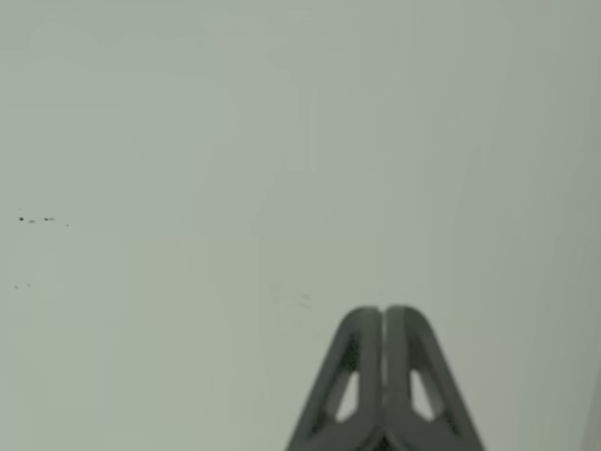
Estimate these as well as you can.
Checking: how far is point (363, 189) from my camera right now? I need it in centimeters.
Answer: It's 57.5 centimeters away.
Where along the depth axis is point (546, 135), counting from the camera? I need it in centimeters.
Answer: Somewhere near 55.1 centimeters.
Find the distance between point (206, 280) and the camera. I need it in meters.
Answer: 0.625 meters or so.
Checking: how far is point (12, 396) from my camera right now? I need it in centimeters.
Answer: About 69.2 centimeters.
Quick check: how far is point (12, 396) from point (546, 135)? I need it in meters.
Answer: Straight line: 0.538 meters.
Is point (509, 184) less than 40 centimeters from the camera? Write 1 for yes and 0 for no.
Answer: 0
